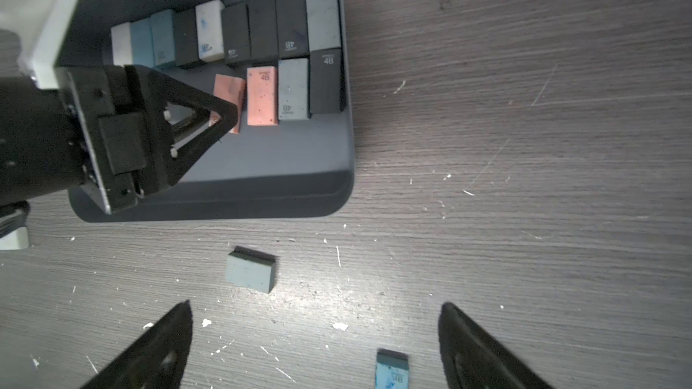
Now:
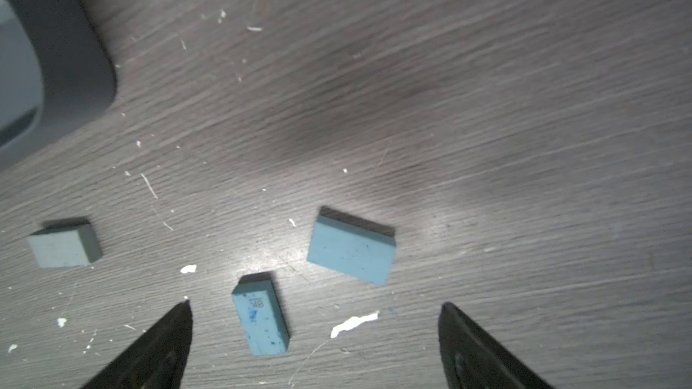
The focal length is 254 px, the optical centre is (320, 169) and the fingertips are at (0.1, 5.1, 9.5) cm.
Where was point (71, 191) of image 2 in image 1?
[272, 234]
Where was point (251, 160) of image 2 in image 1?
[429, 271]
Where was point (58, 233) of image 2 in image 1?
[255, 263]
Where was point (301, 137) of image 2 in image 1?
[476, 271]
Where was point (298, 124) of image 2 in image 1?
[477, 262]
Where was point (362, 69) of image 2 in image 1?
[539, 247]
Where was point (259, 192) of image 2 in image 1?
[425, 295]
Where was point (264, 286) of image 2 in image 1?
[404, 365]
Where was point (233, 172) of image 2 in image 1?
[411, 273]
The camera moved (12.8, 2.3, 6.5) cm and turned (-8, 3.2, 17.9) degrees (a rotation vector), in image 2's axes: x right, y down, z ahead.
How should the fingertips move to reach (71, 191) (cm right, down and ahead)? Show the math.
Same point in image 1: (272, 234)
Lens distortion: small
With the camera's turn undone = (272, 234) rotated by (8, -3.2, -17.9) degrees = (276, 212)
Shift in x = 276 - 71 = 205 px
Pixels from centre = 276 - 320 = -44 px
Depth = (focal length * move right - pixels from centre * move ahead) / shift = (254 * 12.8 - (-44) * 6.5) / 205 = (3251.2 - (-286)) / 205 = 3537.2 / 205 = 17.3 cm
Right of the camera = (x - centre x) * depth / focal length = (71 - 320) * 17.3 / 254 = -17.0 cm
Down from the camera = (y - centre y) * depth / focal length = (191 - 169) * 17.3 / 254 = 1.5 cm
From the fingertips = (right, down, depth) - fingertips = (-17.0, 1.5, 17.3) - (0.1, 5.1, 9.5) = (-17.1, -3.6, 7.8) cm
Is that point where the fingertips would close? no
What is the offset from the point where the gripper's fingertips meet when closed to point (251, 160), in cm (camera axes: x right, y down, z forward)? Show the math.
Same point in image 1: (429, 271)
Lens distortion: small
With the camera's turn undone = (429, 271) rotated by (8, -3.2, -17.9) degrees = (428, 197)
Shift in x = 428 - 251 = 177 px
Pixels from centre = 428 - 320 = 108 px
Depth = (focal length * move right - pixels from centre * move ahead) / shift = (254 * 12.8 - 108 * 6.5) / 177 = (3251.2 - 702) / 177 = 2549.2 / 177 = 14.4 cm
Right of the camera = (x - centre x) * depth / focal length = (251 - 320) * 14.4 / 254 = -3.9 cm
Down from the camera = (y - centre y) * depth / focal length = (160 - 169) * 14.4 / 254 = -0.5 cm
From the fingertips = (right, down, depth) - fingertips = (-3.9, -0.5, 14.4) - (0.1, 5.1, 9.5) = (-4.0, -5.6, 4.9) cm
Is that point where the fingertips would close? no
